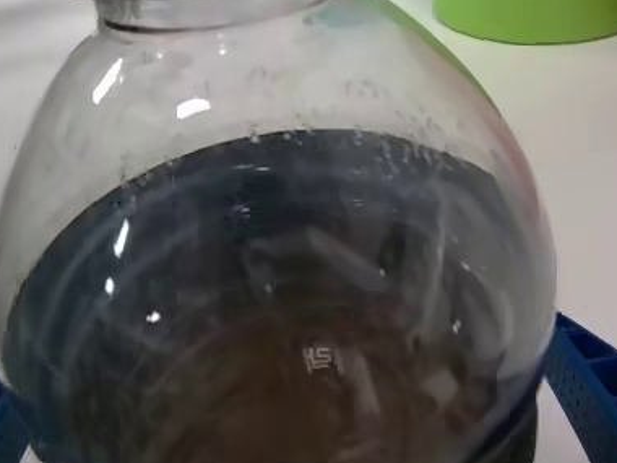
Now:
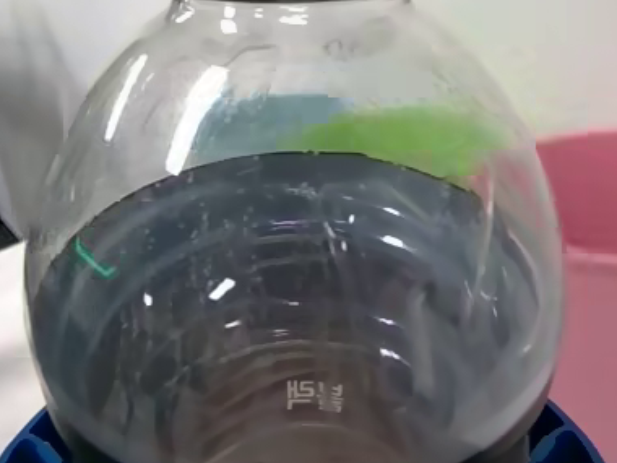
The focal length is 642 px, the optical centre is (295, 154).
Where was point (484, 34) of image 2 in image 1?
out of view
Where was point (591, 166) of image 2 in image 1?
out of view
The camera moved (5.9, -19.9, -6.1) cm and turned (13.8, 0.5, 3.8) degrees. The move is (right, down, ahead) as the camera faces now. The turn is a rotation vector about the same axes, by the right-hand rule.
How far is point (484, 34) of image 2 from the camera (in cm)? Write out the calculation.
In image 1: out of view, so can't triangulate
Estimated depth ~ 50.0 cm
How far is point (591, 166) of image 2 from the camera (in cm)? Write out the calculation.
In image 1: out of view, so can't triangulate
Estimated depth ~ 40.3 cm
